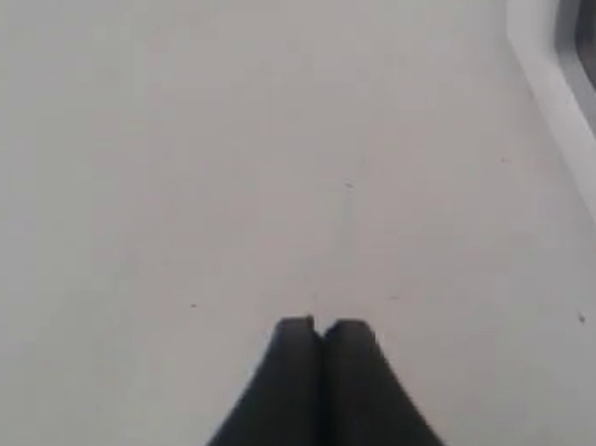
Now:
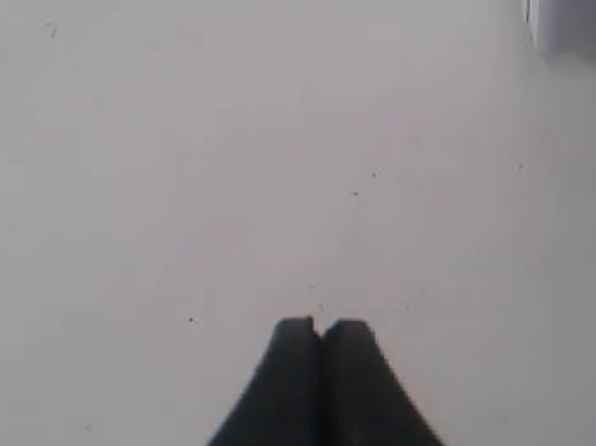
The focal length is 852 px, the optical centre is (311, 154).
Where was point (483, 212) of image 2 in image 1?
[470, 203]
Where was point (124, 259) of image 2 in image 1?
[135, 245]
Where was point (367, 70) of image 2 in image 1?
[361, 55]
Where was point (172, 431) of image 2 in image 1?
[187, 410]
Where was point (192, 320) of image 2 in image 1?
[201, 305]
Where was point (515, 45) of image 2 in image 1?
[503, 32]
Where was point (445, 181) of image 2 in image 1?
[435, 171]
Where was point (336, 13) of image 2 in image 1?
out of view
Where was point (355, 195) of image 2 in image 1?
[350, 184]
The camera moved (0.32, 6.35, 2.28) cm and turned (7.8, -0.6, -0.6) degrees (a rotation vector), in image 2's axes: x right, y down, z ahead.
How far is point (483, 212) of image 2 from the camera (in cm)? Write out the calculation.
Match in image 1: (470, 203)
Lens distortion: small
Without the rotation = (470, 203) rotated by (-7.8, 0.6, 0.6) degrees = (481, 323)
Disparity in y = 323 - 212 = 111 px
Pixels from centre = 323 - 154 = 169 px
Depth = (focal length * move down - pixels from centre * move ahead) / disparity = (852 * 6.35 - 169 * 2.28) / 111 = (5410.2 - 385.32) / 111 = 5024.88 / 111 = 45.3 cm
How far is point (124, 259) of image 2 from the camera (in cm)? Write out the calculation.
Match in image 1: (135, 245)
Lens distortion: small
Without the rotation = (135, 245) rotated by (-7.8, 0.6, 0.6) degrees = (139, 363)
Disparity in y = 363 - 259 = 104 px
Pixels from centre = 363 - 154 = 209 px
Depth = (focal length * move down - pixels from centre * move ahead) / disparity = (852 * 6.35 - 209 * 2.28) / 104 = (5410.2 - 476.52) / 104 = 4933.68 / 104 = 47.4 cm
